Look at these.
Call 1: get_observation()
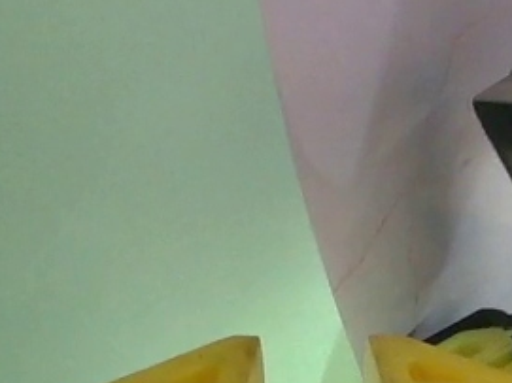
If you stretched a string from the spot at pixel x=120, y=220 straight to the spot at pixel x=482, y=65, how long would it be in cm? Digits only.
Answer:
14.4
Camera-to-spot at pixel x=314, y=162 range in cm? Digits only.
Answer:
17.0
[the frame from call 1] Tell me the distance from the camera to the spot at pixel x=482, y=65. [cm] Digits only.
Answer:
22.9
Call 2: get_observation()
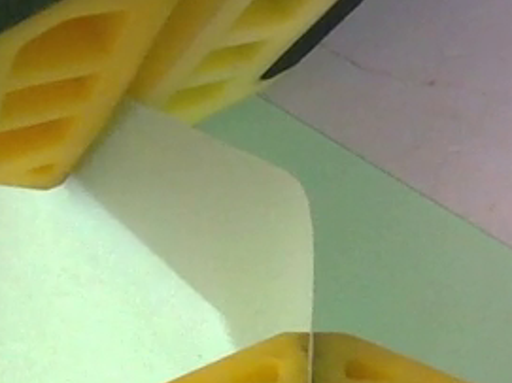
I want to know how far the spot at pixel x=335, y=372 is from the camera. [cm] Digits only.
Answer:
8.2
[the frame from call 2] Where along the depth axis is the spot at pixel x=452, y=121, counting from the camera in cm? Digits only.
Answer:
12.1
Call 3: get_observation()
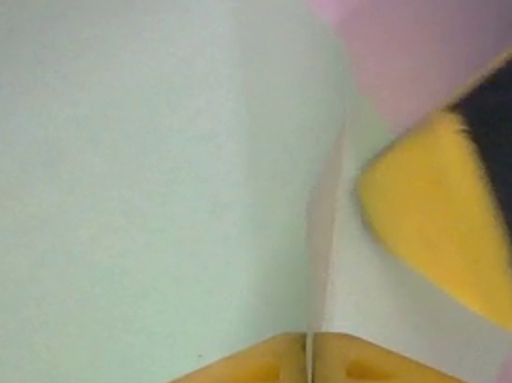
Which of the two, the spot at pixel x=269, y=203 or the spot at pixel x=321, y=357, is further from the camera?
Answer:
spot at pixel x=269, y=203
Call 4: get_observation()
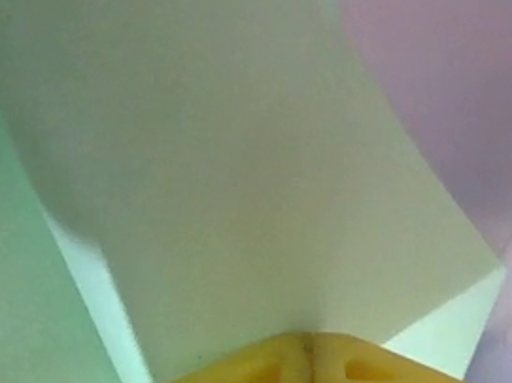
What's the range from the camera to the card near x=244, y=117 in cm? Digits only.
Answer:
8.6
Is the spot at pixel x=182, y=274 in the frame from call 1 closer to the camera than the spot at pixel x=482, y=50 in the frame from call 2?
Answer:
No.
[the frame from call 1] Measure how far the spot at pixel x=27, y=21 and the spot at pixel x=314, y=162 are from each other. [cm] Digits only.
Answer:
7.9
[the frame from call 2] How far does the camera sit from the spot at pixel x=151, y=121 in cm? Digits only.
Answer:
11.6
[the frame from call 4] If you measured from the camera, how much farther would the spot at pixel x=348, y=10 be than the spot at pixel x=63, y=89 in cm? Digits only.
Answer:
4.8
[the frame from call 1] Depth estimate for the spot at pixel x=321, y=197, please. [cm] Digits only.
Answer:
17.6
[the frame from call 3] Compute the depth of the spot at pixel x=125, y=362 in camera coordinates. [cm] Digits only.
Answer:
12.4
